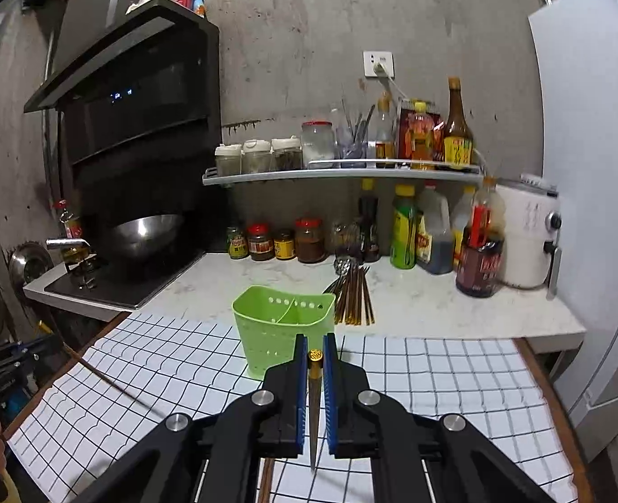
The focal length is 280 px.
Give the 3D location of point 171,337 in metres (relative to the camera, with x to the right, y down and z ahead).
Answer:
(-0.298, 0.179, 0.524)

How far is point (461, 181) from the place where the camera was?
70.2 centimetres

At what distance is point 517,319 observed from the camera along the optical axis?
1.634ft

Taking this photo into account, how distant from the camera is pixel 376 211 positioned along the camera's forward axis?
2.658 ft

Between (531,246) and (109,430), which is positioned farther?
(531,246)

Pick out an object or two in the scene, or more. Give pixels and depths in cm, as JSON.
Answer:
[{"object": "spoon", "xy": [342, 266], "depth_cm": 78.7}, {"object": "green holder", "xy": [281, 328], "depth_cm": 35.8}]

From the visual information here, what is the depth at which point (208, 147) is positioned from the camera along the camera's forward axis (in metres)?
0.834

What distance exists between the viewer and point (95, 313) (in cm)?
67.7

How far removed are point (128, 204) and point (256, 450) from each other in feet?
4.018

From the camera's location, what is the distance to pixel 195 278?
0.812 meters

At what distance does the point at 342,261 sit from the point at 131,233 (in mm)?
799

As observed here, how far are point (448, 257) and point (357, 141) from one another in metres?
0.415

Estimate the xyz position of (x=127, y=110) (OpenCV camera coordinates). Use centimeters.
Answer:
(-70.1, -56.4, 80.3)

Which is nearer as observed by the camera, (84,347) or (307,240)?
(84,347)

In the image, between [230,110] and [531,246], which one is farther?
[230,110]

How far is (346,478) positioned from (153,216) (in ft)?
3.500

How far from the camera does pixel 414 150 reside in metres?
0.664

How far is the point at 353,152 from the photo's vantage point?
710mm
